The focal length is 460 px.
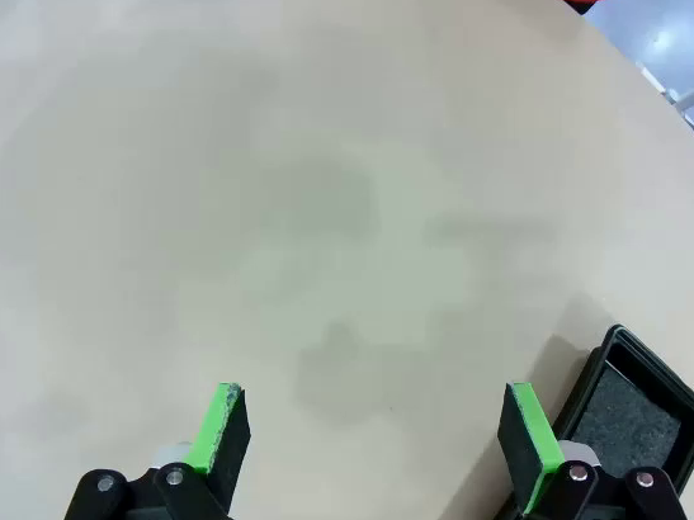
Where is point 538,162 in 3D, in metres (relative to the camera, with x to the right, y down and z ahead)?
(0.128, -0.065, 0.283)

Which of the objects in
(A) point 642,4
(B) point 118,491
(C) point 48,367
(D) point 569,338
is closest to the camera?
(B) point 118,491

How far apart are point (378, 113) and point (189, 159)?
11.8 centimetres

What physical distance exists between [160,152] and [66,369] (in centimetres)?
14.0

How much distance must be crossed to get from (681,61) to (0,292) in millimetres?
1894

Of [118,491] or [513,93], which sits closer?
[118,491]

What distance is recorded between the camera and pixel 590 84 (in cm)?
30.1

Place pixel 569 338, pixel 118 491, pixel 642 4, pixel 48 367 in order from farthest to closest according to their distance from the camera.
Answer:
pixel 642 4 > pixel 569 338 > pixel 48 367 > pixel 118 491

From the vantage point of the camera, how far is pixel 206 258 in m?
0.247

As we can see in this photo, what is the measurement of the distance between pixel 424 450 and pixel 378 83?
0.744 ft

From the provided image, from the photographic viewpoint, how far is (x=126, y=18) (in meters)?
0.262

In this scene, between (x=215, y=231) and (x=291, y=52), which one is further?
(x=291, y=52)

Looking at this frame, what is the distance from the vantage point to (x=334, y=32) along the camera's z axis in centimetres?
27.8

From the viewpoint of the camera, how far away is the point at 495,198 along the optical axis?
0.901ft

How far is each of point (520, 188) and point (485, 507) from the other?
20.5 cm

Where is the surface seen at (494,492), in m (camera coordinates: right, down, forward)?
(0.090, 0.144, 0.248)

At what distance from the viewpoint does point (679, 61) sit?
4.014 ft

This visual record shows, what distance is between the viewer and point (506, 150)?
0.922 ft

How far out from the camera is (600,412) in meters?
0.252

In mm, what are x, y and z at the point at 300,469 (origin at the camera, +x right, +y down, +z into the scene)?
(-27, 117, 236)

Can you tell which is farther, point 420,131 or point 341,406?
point 420,131

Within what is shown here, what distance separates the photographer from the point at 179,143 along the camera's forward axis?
0.255 m

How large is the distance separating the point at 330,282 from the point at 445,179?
95 millimetres
